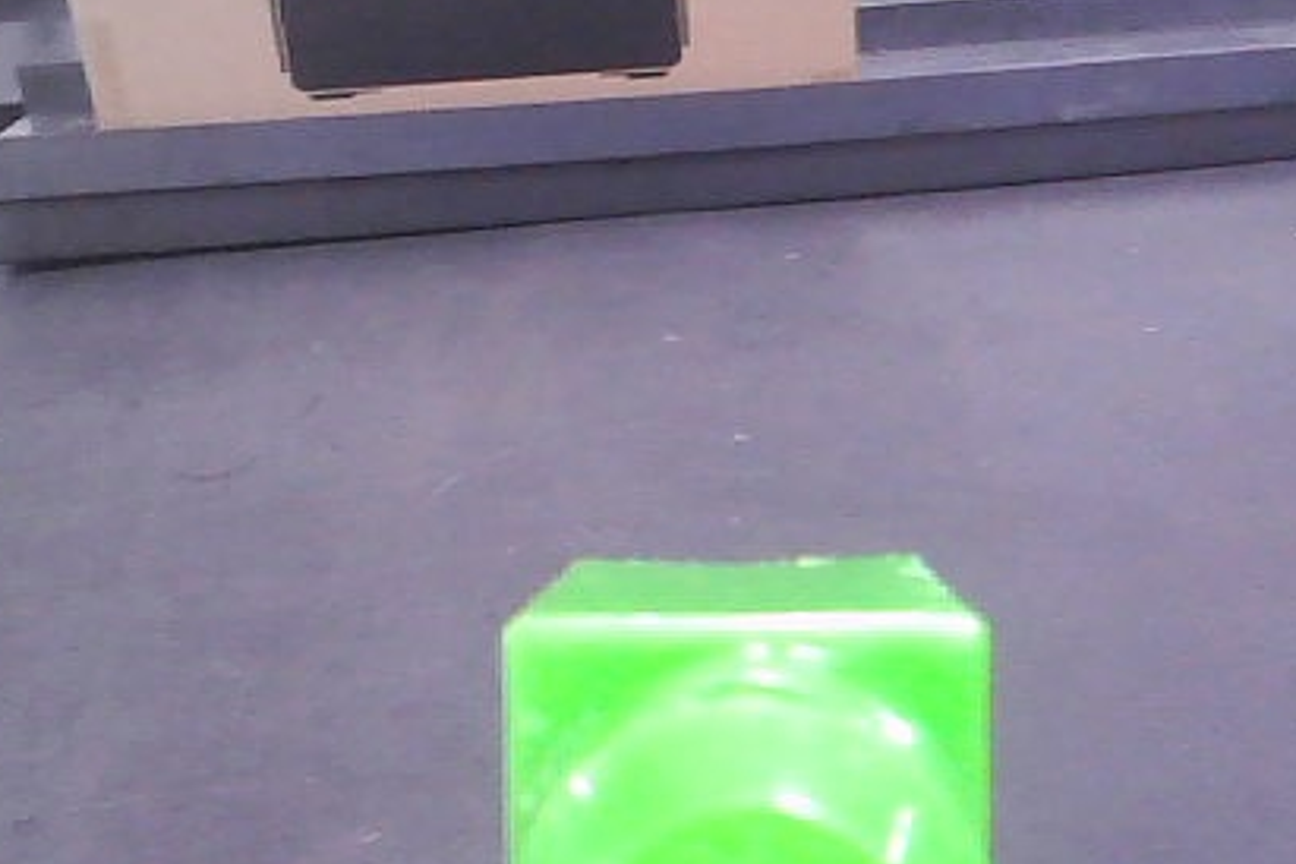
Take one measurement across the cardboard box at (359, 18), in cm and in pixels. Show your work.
Actual span ≈ 45.7 cm
Edge pixels: (77, 18), (852, 18)
Span in pixels = 852 - 77 = 775 px
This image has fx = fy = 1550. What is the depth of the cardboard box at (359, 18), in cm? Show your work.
Depth = focal length * actual span / span in pixels = 1550 * 45.7 / 775 = 91.4 cm
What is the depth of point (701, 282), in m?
0.938
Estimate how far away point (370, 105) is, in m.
0.962
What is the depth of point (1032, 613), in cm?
66.8
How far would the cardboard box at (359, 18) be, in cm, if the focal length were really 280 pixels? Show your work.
Depth = focal length * actual span / span in pixels = 280 * 45.7 / 775 = 16.5 cm
